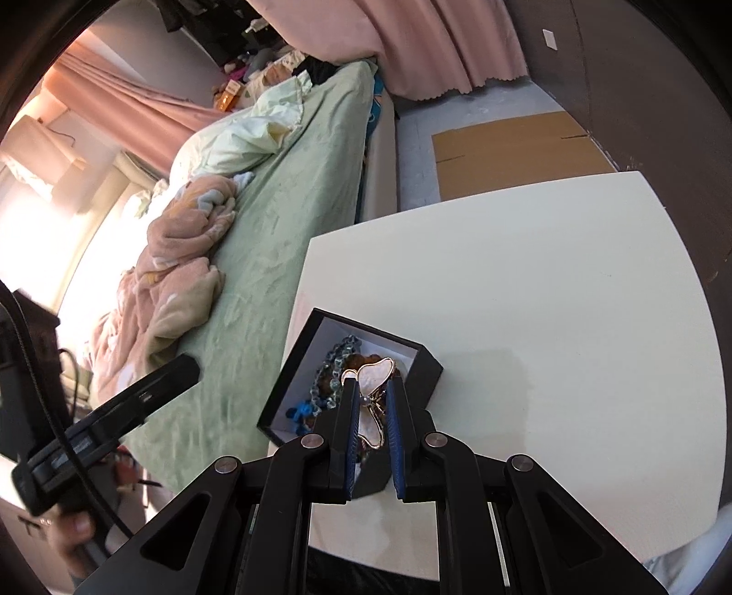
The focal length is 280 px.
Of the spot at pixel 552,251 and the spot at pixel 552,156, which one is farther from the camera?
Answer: spot at pixel 552,156
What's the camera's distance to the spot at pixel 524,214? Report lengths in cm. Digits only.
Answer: 23.5
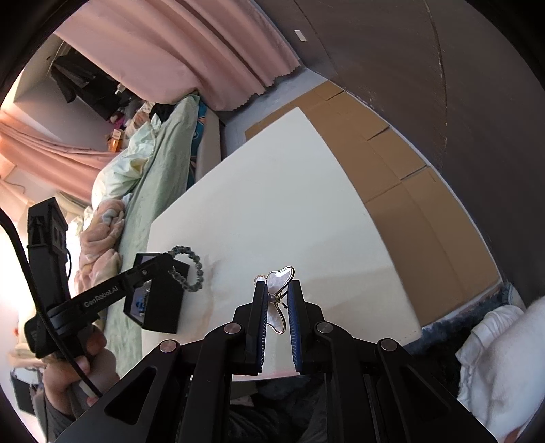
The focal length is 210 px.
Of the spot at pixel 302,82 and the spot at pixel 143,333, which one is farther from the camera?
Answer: spot at pixel 302,82
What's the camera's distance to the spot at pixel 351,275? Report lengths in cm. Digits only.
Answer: 16.7
